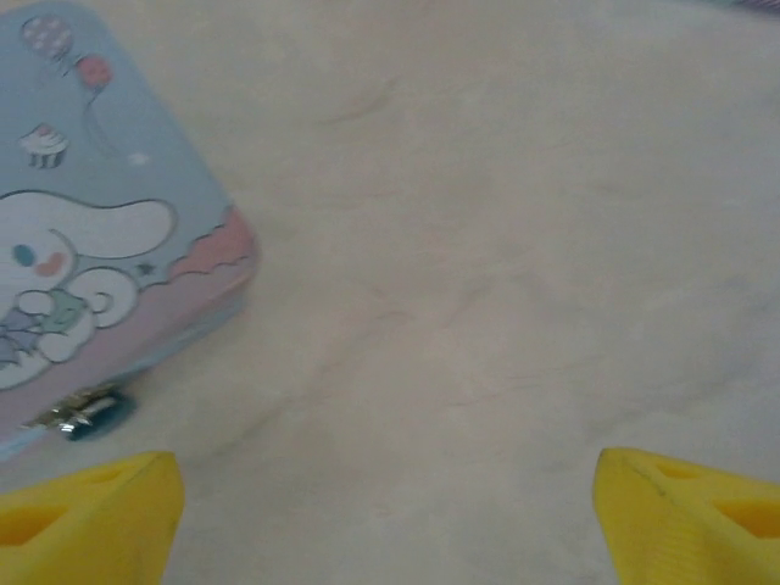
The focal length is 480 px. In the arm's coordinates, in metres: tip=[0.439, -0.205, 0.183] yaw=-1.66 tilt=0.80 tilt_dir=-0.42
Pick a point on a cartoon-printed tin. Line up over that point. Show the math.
Cartoon-printed tin: at (128, 255)
Where the gripper would land: (283, 451)
Error right in the picture ~ -0.067 m
Error up in the picture ~ 0.067 m
Picture right, in the arm's axes = (cos(yaw), sin(yaw)) = (cos(-1.66), sin(-1.66)) = (-0.089, -0.996)
Picture up, in the arm's axes = (-sin(yaw), cos(yaw)) = (0.996, -0.089)
Move = error right * picture right + error up * picture up = -0.067 * (-0.089, -0.996) + 0.067 * (0.996, -0.089) = (0.073, 0.061) m
Target = tip + move = (0.439, -0.205) + (0.073, 0.061) = (0.512, -0.144) m
Length of the move = sqrt(0.073**2 + 0.061**2) = 0.095 m
Lined up before the move (within 0.02 m)? 0.095 >= 0.02, so no
